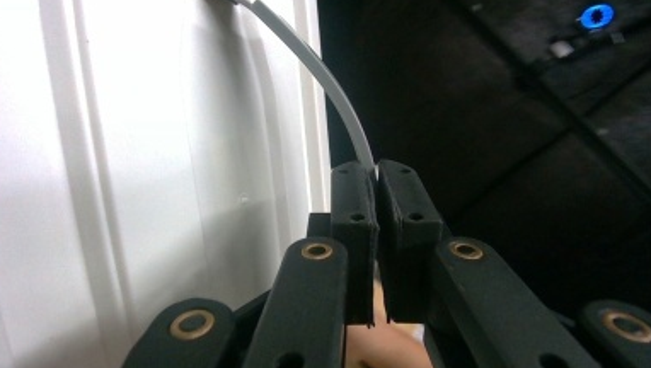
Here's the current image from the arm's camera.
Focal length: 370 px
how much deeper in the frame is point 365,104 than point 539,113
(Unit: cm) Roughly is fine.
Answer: 26 cm
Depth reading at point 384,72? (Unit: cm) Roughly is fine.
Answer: 139 cm
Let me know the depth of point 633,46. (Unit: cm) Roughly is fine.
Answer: 105 cm
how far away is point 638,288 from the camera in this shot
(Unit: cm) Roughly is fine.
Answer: 112 cm
